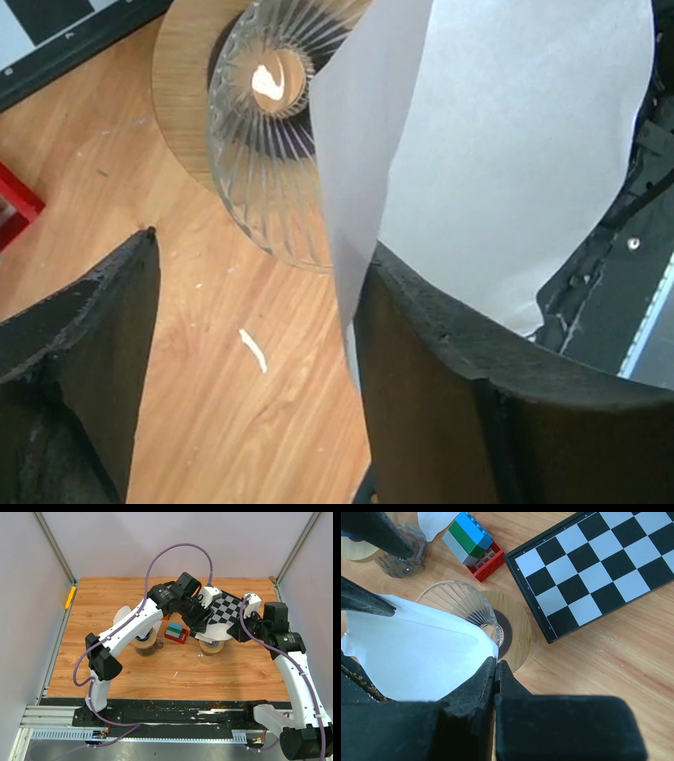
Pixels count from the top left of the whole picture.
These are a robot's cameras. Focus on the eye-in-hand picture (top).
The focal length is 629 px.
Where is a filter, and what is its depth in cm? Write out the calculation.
Location: (506, 105)
Edge pixels: (343, 47), (592, 227)
Apparent span = sqrt((592 - 343)^2 + (227 - 47)^2) = 307 px
True span: about 8.2 cm
Distance = focal length * true span / apparent span = 629 * 8.2 / 307 = 16.8 cm
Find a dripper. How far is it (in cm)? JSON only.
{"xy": [280, 127], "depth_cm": 22.9}
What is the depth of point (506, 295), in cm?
16.5
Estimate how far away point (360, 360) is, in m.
0.130
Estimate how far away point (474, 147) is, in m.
0.160
